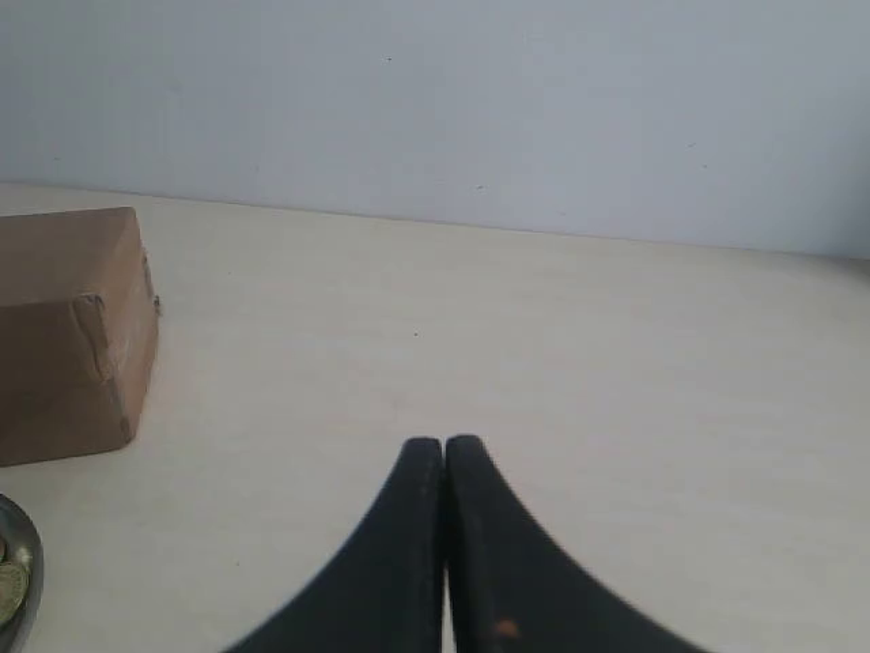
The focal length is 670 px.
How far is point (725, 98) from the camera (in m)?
0.59
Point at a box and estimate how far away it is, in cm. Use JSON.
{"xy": [68, 333], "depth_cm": 36.0}
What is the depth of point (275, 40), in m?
0.65
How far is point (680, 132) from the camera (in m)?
0.61
